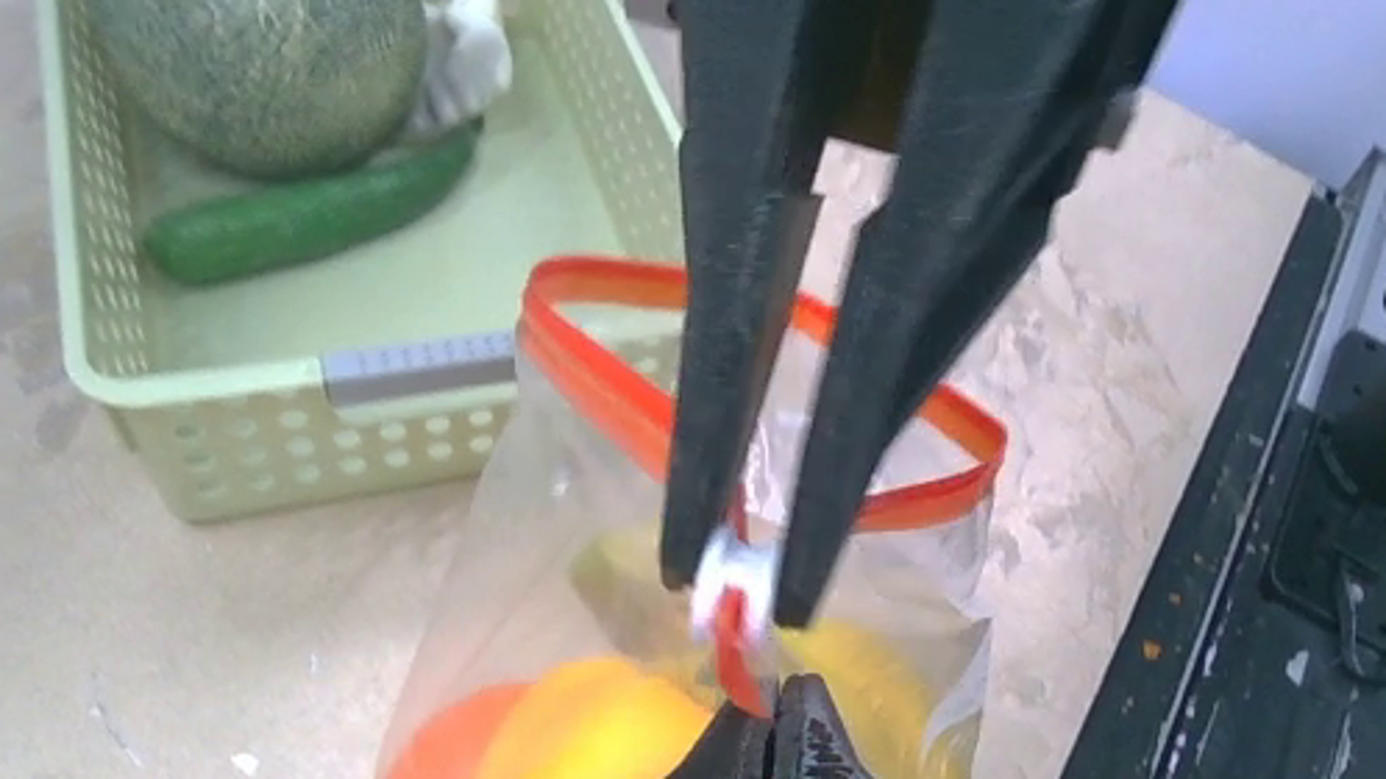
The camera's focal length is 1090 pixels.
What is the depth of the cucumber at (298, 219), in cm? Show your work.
Physical span ~ 13.0 cm
Edge pixels: (153, 262), (463, 171)
Span in pixels = sqrt((463 - 153)**2 + (262 - 171)**2) = 323 px
Depth = focal length * physical span / span in pixels = 1090 * 13.0 / 323 = 43.9 cm
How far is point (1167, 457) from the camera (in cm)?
50.8
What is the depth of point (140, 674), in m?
0.34
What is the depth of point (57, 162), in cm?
33.9
